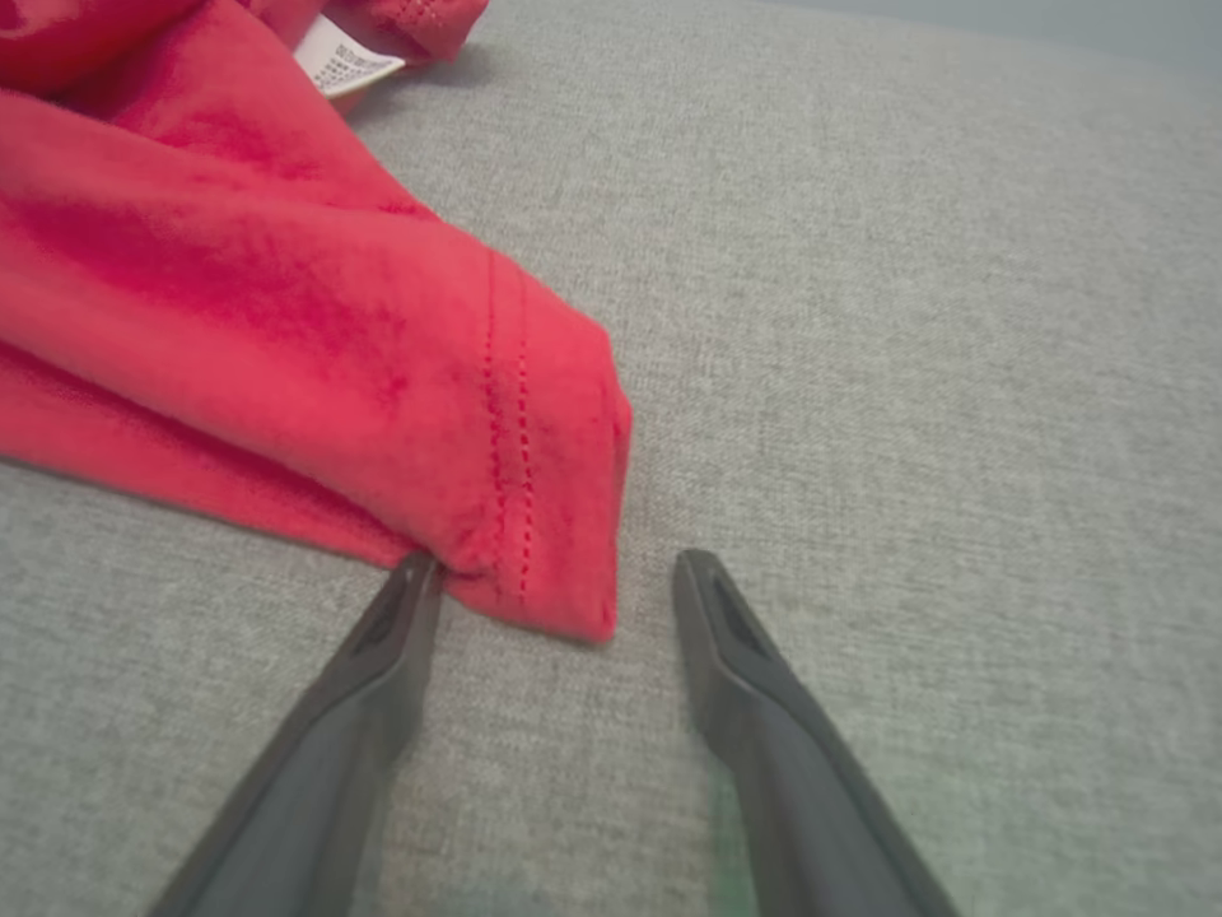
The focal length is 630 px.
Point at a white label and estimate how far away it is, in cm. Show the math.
Pixel: (337, 61)
Edge pixels: (300, 44), (371, 82)
Size in the image = √((371 − 300)² + (82 − 44)²) = 81 px
Physical size ≈ 2.0 cm
Depth = focal length × physical size / size in the image = 630 × 2.0 / 81 = 15.6 cm
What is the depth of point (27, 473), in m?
0.10
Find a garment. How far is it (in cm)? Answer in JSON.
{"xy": [112, 282], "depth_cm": 12.1}
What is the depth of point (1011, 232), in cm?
15.0
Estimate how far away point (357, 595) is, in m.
0.10
